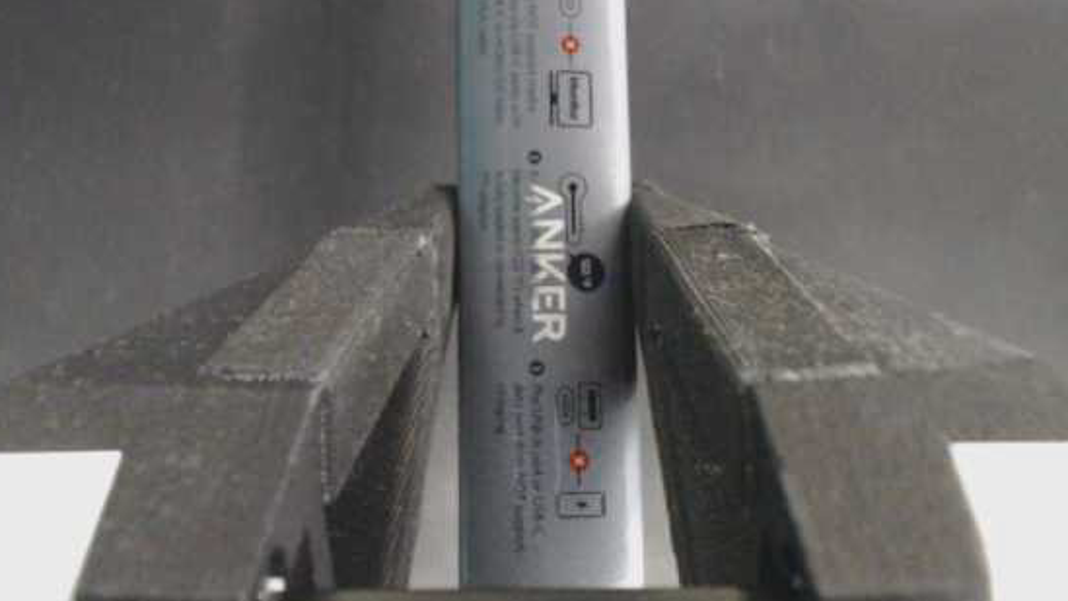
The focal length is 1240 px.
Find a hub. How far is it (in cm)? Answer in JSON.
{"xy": [541, 102], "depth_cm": 15.5}
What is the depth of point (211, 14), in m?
0.239
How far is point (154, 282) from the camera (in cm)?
23.0
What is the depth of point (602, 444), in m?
0.153
